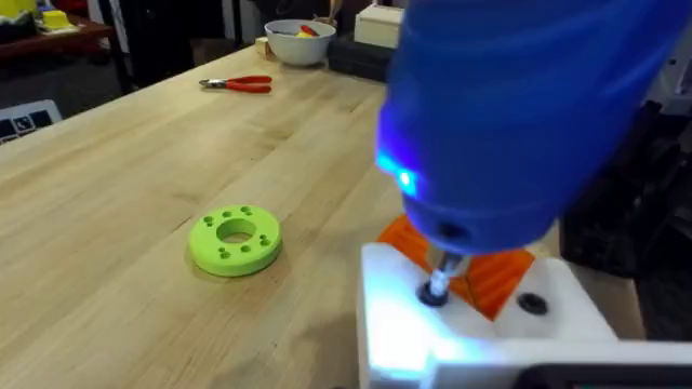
In camera coordinates, point (256,79) has a depth of 754 mm.
The distance between the lens and point (539,145) is 79 mm.
A straight line from point (256,79) to point (461,166) would be 728 mm long.
As the crow flies, point (349,340) to point (622,240) is 297 mm.
Seen from the camera, point (622,240) lies at a depth of 398 mm.
Looking through the camera, point (461,166) is about 87 mm away.
The distance from the camera to point (425,92) is 83 mm.
